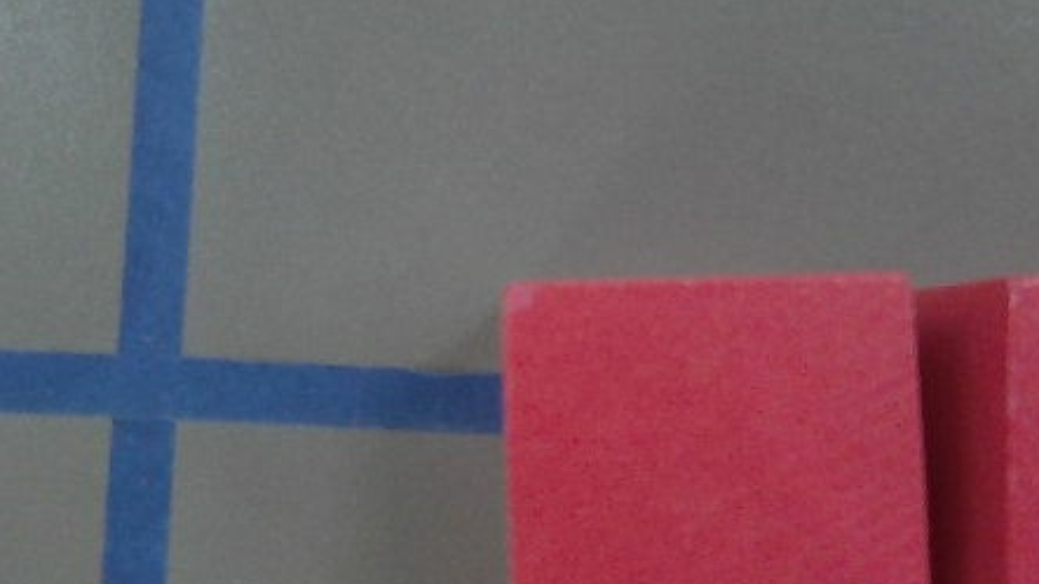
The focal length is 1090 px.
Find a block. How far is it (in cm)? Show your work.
Pixel: (718, 442)
Opposite edges: (510, 498), (922, 482)
Size in the image = sqrt((922 - 510)**2 + (498 - 482)**2) = 412 px
Physical size ~ 4.8 cm
Depth = focal length * physical size / size in the image = 1090 * 4.8 / 412 = 12.7 cm
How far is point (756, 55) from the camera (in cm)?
18.2
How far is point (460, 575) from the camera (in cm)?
17.6
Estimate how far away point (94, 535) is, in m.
0.174
